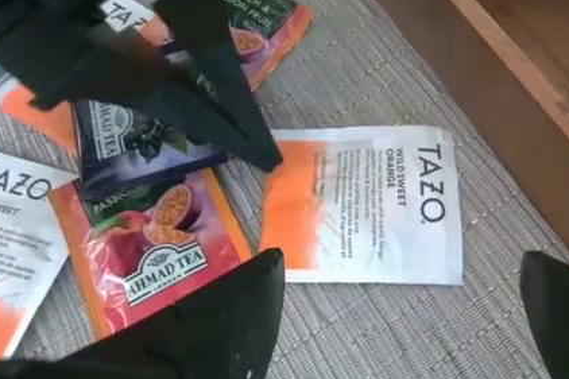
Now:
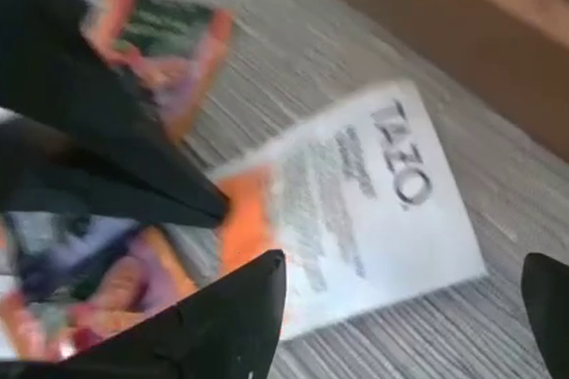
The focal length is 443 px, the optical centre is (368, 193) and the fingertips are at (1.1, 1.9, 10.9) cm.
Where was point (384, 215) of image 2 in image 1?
[408, 222]
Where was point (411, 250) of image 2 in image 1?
[420, 250]
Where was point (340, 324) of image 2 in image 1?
[351, 283]
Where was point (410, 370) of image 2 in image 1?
[395, 324]
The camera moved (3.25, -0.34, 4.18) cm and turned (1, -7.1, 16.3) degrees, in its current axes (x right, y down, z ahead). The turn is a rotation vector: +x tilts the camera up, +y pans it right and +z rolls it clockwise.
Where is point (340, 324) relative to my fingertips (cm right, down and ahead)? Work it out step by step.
In image 1: (351, 283)
Lens distortion: small
Corrected for the turn = (351, 283) rotated by (-1, 7.1, -16.3) degrees = (433, 285)
Disparity in x = 433 - 340 = 93 px
Pixels from centre = 433 - 368 = 65 px
Depth = (focal length * move right - pixels from centre * move ahead) / disparity = (443 * 3.25 - 65 * 4.18) / 93 = (1439.75 - 271.7) / 93 = 1168.05 / 93 = 12.6 cm
Right of the camera = (x - centre x) * depth / focal length = (340 - 368) * 12.6 / 443 = -0.8 cm
Down from the camera = (y - centre y) * depth / focal length = (324 - 193) * 12.6 / 443 = 3.7 cm
From the fingertips = (right, down, depth) - fingertips = (-0.8, 3.7, 12.6) - (1.1, 1.9, 10.9) = (-1.9, 1.8, 1.7) cm
Would closing now pinch that exact spot? no
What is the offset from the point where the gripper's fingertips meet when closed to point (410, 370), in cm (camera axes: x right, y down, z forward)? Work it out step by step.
In image 1: (395, 324)
Lens distortion: small
Corrected for the turn = (395, 324) rotated by (-1, 7.1, -16.3) degrees = (488, 314)
Disparity in x = 488 - 410 = 78 px
Pixels from centre = 488 - 368 = 120 px
Depth = (focal length * move right - pixels from centre * move ahead) / disparity = (443 * 3.25 - 120 * 4.18) / 78 = (1439.75 - 501.6) / 78 = 938.15 / 78 = 12.0 cm
Right of the camera = (x - centre x) * depth / focal length = (410 - 368) * 12.0 / 443 = 1.1 cm
Down from the camera = (y - centre y) * depth / focal length = (370 - 193) * 12.0 / 443 = 4.8 cm
From the fingertips = (right, down, depth) - fingertips = (1.1, 4.8, 12.0) - (1.1, 1.9, 10.9) = (0.0, 2.9, 1.1) cm
Would closing now pinch that exact spot? no
